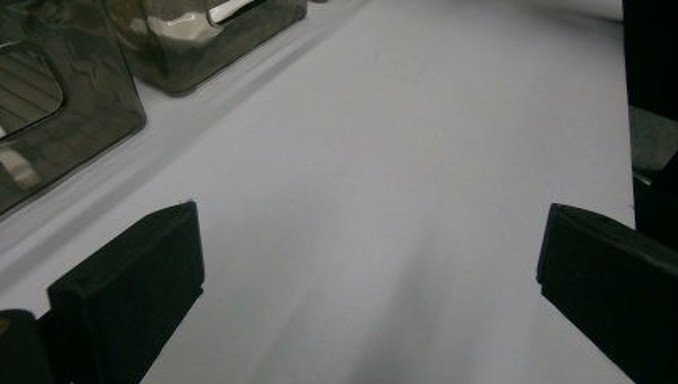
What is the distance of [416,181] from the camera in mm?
190

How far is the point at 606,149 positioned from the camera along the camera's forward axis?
0.227 meters

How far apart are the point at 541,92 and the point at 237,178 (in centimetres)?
23.3

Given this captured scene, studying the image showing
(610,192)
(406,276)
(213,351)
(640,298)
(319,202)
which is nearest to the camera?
(640,298)

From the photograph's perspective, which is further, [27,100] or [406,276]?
[27,100]

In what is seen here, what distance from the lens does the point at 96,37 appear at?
0.151 metres

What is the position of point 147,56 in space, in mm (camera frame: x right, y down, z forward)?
(-109, -77, 197)

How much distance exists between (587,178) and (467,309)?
127 millimetres

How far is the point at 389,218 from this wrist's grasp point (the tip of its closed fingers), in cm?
6.2

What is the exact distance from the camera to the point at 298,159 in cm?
19.2

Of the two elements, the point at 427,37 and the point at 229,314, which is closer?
the point at 229,314

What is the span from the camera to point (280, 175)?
0.601ft

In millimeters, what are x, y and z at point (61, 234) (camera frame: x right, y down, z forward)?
(-120, 19, 149)

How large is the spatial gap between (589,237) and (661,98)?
1.363 meters

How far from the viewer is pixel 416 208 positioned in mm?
178

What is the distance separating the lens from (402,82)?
0.250 metres

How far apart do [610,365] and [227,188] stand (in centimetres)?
18.3

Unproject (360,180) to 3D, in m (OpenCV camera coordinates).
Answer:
(0.012, -0.006, 0.187)

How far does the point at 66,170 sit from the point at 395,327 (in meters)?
0.168

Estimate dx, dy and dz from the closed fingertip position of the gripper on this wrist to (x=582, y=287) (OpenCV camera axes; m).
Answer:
(0.040, 0.013, -0.042)

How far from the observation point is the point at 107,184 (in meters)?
0.168

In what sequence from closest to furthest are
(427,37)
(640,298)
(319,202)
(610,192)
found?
(640,298) → (319,202) → (610,192) → (427,37)

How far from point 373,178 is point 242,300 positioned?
9.1 cm

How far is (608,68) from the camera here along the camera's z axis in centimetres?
29.8

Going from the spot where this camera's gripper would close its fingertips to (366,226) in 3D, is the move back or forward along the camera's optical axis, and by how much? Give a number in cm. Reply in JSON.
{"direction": "forward", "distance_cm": 5.6}

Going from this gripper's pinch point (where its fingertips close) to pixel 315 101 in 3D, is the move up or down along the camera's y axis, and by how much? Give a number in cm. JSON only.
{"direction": "up", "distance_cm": 6.5}
